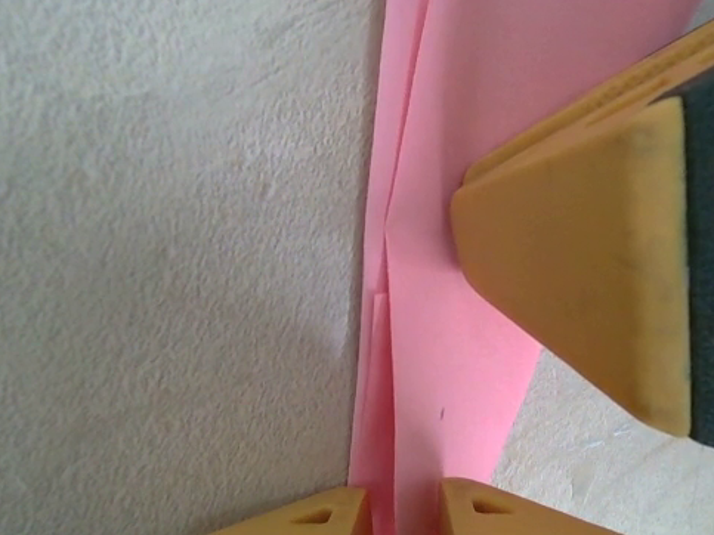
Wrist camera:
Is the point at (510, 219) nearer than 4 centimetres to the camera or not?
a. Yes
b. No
b
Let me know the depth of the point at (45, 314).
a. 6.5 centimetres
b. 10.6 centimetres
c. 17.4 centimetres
a
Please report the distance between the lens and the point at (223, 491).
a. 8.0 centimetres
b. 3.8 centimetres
a
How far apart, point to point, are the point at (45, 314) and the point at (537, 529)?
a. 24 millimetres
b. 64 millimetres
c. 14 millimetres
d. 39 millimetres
b
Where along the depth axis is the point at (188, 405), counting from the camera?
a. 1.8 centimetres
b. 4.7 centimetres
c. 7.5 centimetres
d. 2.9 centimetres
c
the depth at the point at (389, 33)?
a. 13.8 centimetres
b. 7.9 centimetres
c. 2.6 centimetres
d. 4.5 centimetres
b
